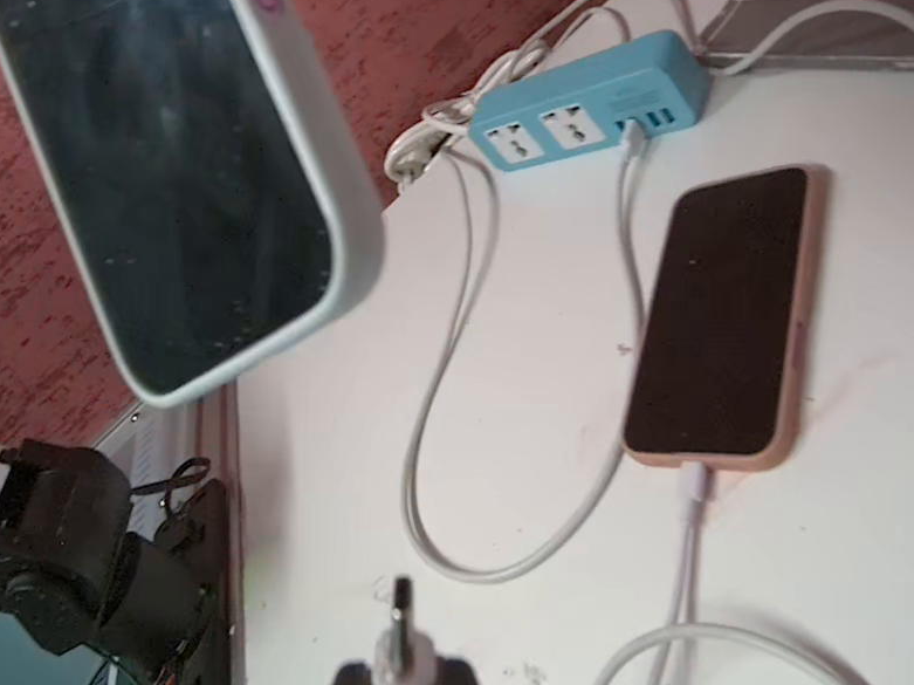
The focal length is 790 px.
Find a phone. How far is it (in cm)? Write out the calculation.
Pixel: (732, 299)
Endpoints: (651, 305), (807, 324)
Size in the image = √((807 - 651)² + (324 - 305)²) = 157 px
Physical size ≈ 7.4 cm
Depth = focal length · physical size / size in the image = 790 · 7.4 / 157 = 37.2 cm
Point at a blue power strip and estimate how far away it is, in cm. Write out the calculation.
Pixel: (561, 114)
Endpoints: (471, 136), (704, 70)
Size in the image = √((704 - 471)² + (136 - 70)²) = 242 px
Physical size ≈ 16.1 cm
Depth = focal length · physical size / size in the image = 790 · 16.1 / 242 = 52.6 cm
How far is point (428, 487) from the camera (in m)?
0.450
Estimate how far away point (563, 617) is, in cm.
34.5
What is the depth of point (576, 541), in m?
0.364
